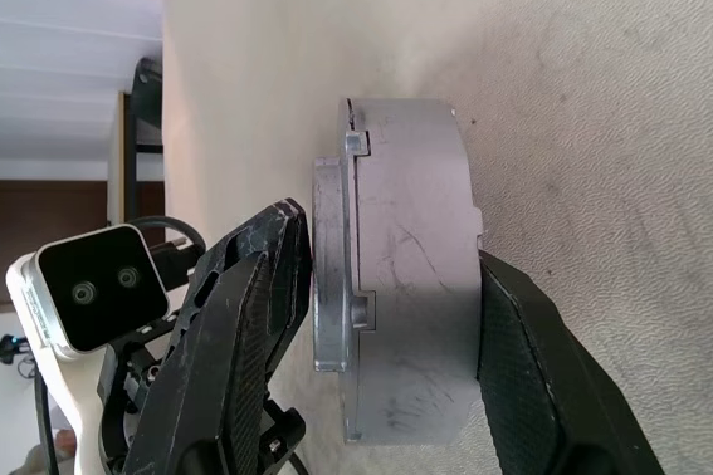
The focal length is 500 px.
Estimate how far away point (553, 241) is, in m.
0.12
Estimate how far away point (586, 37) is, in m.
0.11
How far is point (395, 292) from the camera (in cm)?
8.1
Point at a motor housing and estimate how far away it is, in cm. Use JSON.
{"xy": [416, 272], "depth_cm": 8.2}
